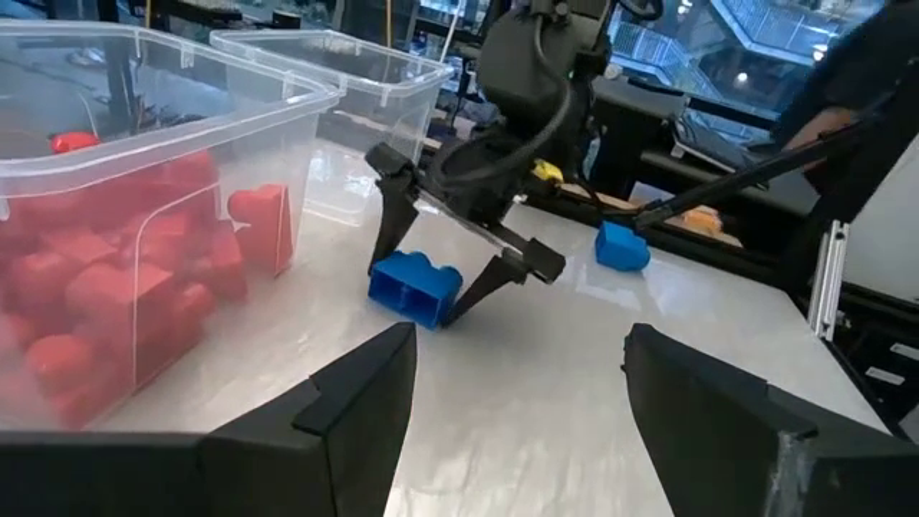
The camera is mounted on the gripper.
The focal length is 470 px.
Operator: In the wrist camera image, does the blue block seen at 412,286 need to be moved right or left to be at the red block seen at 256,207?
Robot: left
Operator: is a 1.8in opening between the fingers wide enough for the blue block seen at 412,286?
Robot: No
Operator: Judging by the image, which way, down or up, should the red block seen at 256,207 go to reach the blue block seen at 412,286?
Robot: down
